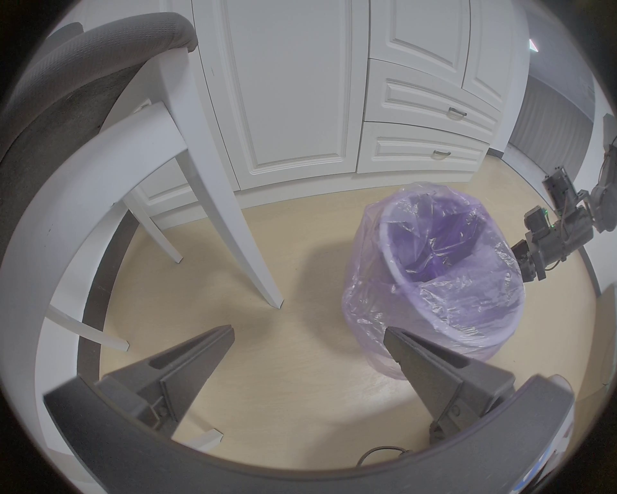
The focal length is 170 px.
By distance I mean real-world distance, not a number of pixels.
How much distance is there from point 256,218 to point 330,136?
0.352 metres

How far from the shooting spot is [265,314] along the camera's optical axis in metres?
0.360

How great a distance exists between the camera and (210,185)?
12.2 cm

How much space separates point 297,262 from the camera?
443 mm

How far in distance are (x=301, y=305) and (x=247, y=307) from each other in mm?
130

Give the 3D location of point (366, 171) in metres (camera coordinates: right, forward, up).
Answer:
(0.208, 0.550, 0.272)

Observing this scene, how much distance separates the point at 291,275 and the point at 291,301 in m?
0.069

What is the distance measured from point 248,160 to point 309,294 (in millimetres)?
411

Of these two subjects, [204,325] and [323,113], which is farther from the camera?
[323,113]

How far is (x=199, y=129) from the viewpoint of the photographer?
9.2cm

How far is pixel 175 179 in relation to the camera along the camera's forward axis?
40.9 cm

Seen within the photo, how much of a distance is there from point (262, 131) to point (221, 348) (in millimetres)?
484

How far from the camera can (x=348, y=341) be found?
316 mm

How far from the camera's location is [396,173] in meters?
0.589

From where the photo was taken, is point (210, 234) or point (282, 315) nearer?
point (282, 315)

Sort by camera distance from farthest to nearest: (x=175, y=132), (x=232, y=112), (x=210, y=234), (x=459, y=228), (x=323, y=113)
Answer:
(x=210, y=234) → (x=323, y=113) → (x=232, y=112) → (x=459, y=228) → (x=175, y=132)

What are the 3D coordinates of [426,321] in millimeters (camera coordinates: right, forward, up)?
(106, 121, -66)

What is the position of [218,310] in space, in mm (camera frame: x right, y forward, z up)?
(-221, 367, -157)

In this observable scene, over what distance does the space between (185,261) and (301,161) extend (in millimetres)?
485

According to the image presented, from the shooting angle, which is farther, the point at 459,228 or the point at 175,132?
the point at 459,228

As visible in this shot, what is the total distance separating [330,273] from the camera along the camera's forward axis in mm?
418

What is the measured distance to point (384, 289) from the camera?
158mm

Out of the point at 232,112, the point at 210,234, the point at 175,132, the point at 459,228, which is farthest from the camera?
the point at 210,234
